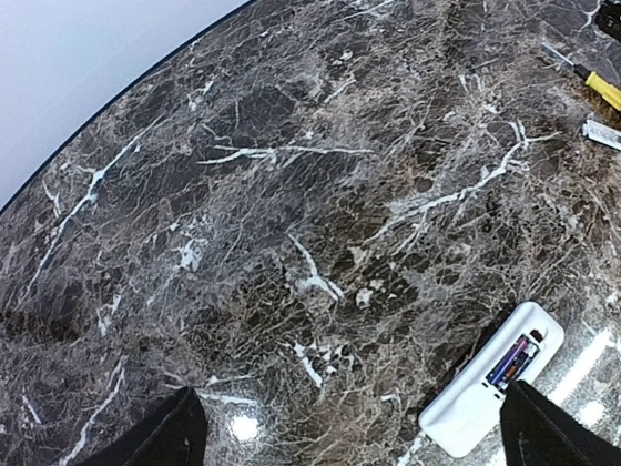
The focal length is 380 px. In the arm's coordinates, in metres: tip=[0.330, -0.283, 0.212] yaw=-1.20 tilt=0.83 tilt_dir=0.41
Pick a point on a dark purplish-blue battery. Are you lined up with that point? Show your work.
Dark purplish-blue battery: pixel (507, 361)
Going straight down, the gripper lands at: (366, 379)
Error right in the image: about 0.108 m
Error up in the image: about 0.006 m
Image right, in the arm's axes = (cos(yaw), sin(yaw)) = (cos(-1.20), sin(-1.20)) = (0.362, -0.932)
Image up, in the arm's axes = (-sin(yaw), cos(yaw)) = (0.932, 0.362)
Move = error right * image right + error up * image up = 0.108 * (0.362, -0.932) + 0.006 * (0.932, 0.362) = (0.045, -0.098) m
Goal = tip + move = (0.330, -0.283) + (0.045, -0.098) = (0.375, -0.381) m
Distance to move = sqrt(0.045^2 + (-0.098)^2) = 0.108 m
Lined up (within 0.02 m)? 0.108 >= 0.02, so no
